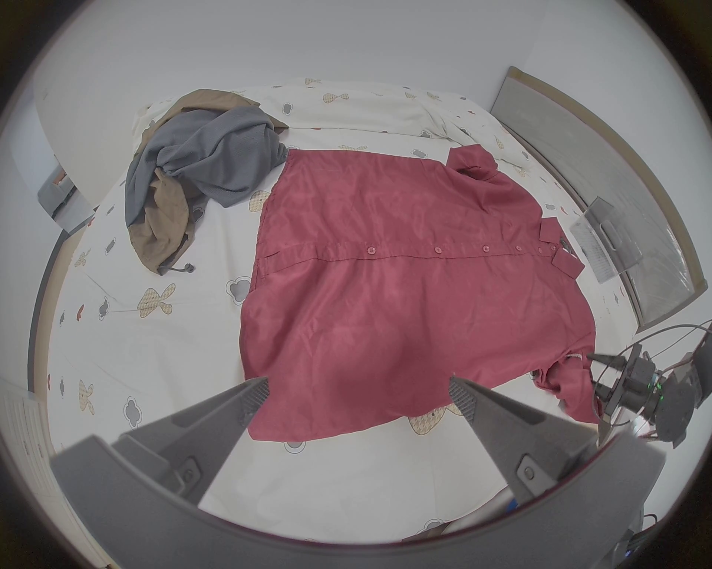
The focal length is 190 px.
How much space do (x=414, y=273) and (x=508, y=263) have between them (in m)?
0.186

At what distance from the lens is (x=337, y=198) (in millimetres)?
311

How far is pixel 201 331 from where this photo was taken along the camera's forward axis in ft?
0.655

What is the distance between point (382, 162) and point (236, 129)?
281mm

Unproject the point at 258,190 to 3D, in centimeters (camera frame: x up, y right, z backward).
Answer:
(18.1, -18.3, -31.7)

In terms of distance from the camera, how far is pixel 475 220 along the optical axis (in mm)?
303

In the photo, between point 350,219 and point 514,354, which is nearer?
point 514,354

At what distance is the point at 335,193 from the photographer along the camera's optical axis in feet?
1.035

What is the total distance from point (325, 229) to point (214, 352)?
0.221m

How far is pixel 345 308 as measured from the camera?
228mm

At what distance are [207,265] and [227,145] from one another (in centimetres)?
20.1

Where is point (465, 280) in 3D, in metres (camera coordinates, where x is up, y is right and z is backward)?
(0.008, 0.162, -0.262)

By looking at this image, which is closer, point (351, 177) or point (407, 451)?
point (407, 451)

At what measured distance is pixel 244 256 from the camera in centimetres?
25.2

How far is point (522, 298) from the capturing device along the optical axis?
0.826 ft

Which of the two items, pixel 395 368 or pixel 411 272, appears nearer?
pixel 395 368

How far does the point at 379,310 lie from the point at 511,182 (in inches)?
16.16

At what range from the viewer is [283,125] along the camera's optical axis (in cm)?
41.5

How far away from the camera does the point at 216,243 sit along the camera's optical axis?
25.7cm

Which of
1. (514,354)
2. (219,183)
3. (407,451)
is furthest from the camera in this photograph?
(219,183)

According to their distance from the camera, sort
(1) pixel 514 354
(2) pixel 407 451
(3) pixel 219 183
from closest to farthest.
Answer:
1. (2) pixel 407 451
2. (1) pixel 514 354
3. (3) pixel 219 183

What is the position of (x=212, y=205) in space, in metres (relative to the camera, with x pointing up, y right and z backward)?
(0.149, -0.264, -0.289)

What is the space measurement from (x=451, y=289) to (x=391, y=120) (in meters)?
0.554
